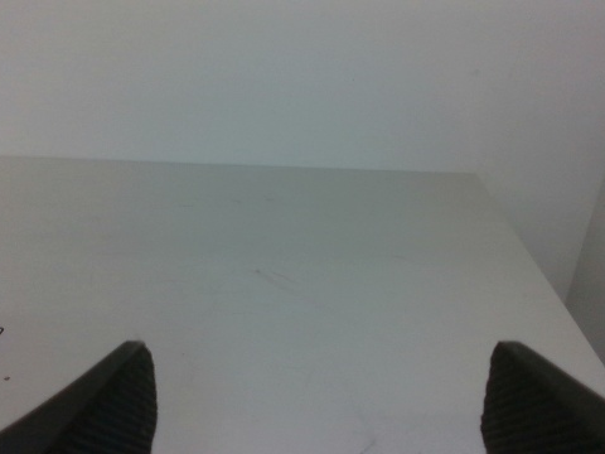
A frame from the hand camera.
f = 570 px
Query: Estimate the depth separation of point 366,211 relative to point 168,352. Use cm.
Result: ~19.7 cm
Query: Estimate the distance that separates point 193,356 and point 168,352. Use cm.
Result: ~1.6 cm
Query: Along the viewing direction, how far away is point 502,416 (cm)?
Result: ~10.9 cm
